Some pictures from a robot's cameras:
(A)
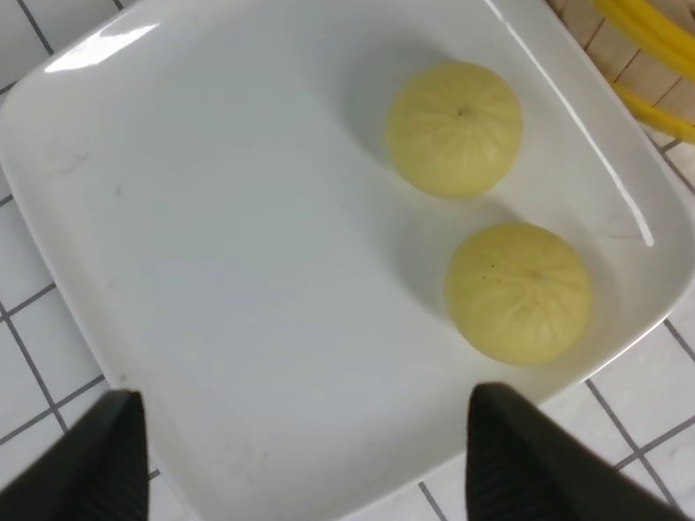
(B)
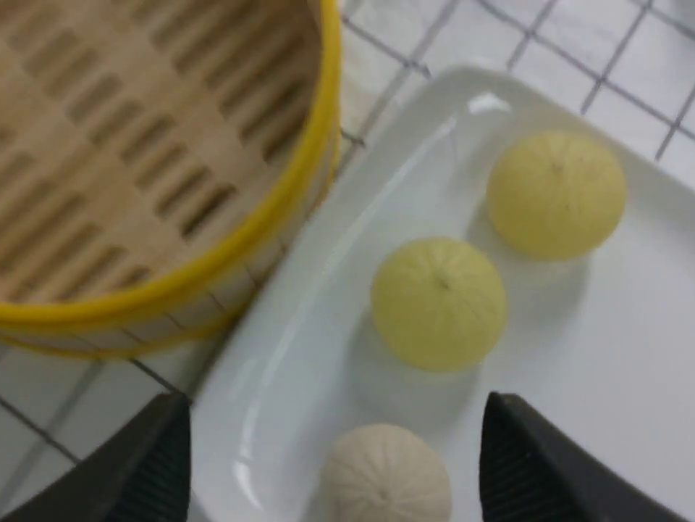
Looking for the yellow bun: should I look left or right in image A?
right
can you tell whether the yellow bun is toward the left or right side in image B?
right
